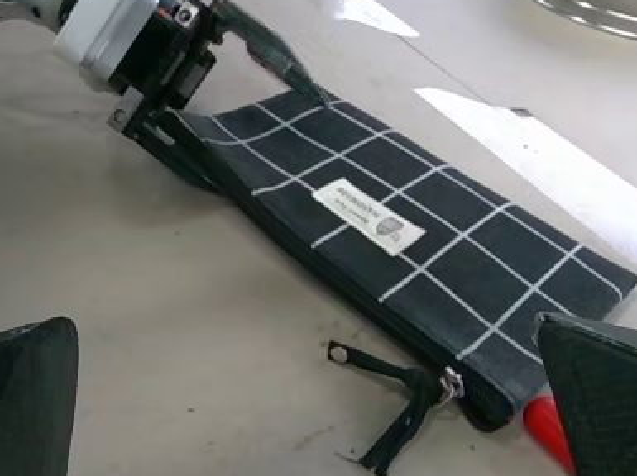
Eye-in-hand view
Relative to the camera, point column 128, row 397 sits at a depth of 22.3 centimetres.
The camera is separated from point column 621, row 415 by 8.5 centimetres.
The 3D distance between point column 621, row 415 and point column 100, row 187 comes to 26.6 centimetres.
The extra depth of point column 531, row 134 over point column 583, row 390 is 31.5 centimetres.
